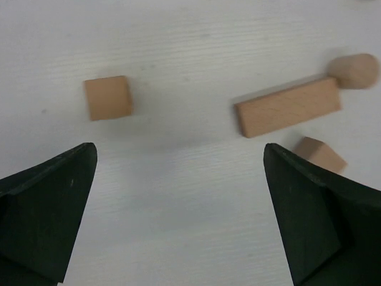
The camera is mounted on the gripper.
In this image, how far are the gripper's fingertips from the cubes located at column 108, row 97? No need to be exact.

9 centimetres

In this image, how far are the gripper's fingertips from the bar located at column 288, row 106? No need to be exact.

15 centimetres

